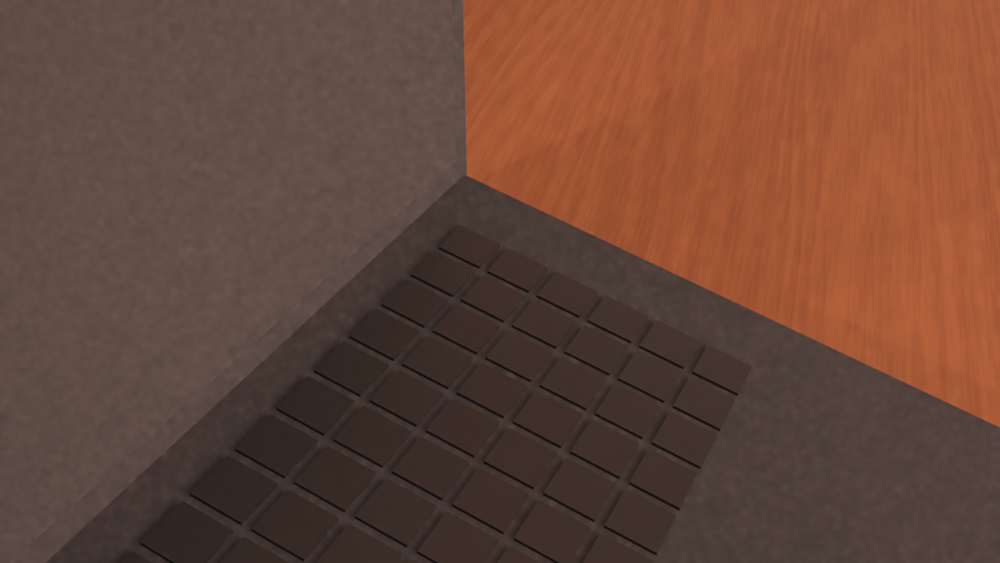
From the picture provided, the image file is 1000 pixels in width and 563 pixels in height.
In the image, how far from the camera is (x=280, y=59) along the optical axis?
315mm

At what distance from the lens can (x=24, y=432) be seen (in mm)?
261

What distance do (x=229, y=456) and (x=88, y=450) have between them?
0.04 m

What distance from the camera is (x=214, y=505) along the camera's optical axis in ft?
0.98

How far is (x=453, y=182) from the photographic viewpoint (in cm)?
43.2

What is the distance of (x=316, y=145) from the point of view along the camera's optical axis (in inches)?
13.44

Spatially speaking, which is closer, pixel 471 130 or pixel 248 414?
pixel 248 414

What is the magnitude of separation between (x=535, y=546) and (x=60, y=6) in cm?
17.6

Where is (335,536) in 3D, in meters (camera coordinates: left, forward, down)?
(0.042, 0.302, 0.065)

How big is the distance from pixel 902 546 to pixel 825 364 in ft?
0.25

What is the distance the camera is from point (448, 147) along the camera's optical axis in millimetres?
420

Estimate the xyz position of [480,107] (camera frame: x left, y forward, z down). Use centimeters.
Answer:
(0.8, 50.2, -7.4)

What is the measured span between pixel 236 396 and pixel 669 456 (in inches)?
5.01

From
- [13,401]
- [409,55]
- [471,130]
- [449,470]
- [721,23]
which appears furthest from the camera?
[721,23]

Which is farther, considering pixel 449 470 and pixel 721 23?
pixel 721 23

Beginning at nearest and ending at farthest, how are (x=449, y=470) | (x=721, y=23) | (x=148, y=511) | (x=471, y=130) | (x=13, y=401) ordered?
(x=13, y=401), (x=148, y=511), (x=449, y=470), (x=471, y=130), (x=721, y=23)

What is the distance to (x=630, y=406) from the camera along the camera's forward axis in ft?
1.18

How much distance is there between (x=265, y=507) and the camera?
30.4 cm

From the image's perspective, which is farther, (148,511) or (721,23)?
(721,23)

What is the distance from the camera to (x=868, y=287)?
1.509 feet

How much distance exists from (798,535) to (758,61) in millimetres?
318

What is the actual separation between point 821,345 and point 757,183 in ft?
0.38

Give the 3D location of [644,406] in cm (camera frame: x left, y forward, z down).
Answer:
(-4.4, 36.2, 3.8)
